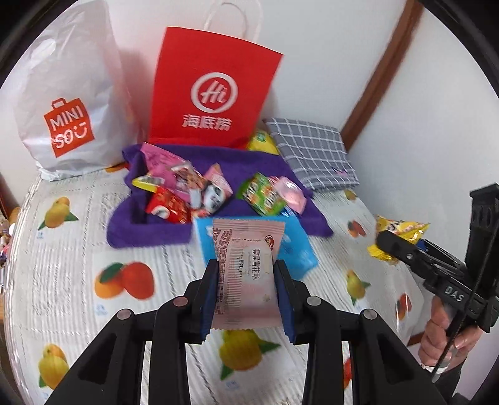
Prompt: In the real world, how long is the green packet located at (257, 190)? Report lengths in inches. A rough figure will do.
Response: Roughly 3 inches.

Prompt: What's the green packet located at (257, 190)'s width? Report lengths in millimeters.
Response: Roughly 52 millimeters.

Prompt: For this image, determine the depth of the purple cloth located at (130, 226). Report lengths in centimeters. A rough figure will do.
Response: The camera is 21 centimeters from the purple cloth located at (130, 226).

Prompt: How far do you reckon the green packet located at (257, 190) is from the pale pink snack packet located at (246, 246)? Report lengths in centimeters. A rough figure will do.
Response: Approximately 20 centimeters.

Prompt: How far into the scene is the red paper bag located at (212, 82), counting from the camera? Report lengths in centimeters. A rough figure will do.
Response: 27 centimeters, roughly.

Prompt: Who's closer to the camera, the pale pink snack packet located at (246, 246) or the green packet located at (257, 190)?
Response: I'd say the pale pink snack packet.

